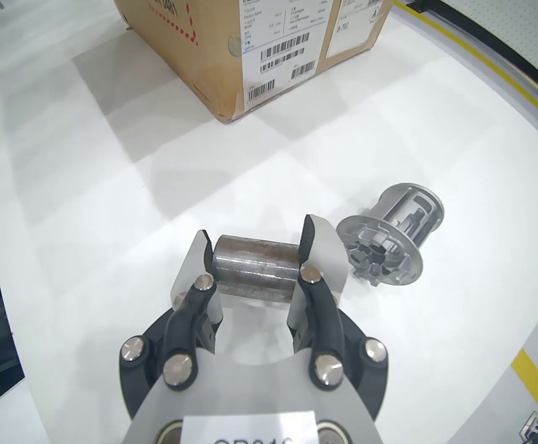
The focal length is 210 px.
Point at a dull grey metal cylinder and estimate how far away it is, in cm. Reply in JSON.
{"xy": [381, 239], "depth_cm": 11.9}
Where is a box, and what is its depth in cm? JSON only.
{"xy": [238, 53], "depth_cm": 14.7}
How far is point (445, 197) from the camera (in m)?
0.180
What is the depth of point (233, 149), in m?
0.195
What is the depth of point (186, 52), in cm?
16.8
